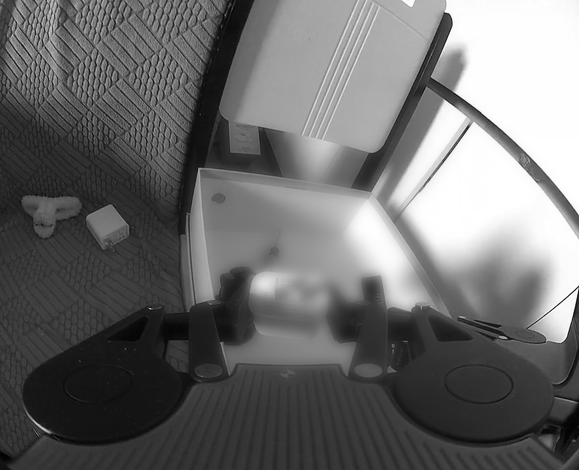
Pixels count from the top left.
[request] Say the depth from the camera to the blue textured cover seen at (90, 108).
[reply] Around 249 millimeters.
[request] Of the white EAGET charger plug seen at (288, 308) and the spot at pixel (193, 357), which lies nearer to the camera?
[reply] The spot at pixel (193, 357).
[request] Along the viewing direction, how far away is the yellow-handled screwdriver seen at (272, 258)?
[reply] Around 408 millimeters.
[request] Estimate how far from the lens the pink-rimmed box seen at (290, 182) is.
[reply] Around 400 millimeters.
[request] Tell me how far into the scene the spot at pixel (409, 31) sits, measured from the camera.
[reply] Around 307 millimeters.
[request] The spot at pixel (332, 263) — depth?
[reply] Around 474 millimeters.
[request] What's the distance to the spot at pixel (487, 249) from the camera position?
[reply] Around 387 millimeters.
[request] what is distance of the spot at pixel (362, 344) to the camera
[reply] Around 74 millimeters.
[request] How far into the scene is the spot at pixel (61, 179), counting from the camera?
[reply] Around 293 millimeters.
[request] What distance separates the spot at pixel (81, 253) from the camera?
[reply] Around 293 millimeters.
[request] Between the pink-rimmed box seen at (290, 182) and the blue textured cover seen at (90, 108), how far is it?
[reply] Around 305 millimeters.
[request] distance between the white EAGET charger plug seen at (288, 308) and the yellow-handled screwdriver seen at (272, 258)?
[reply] Around 283 millimeters.
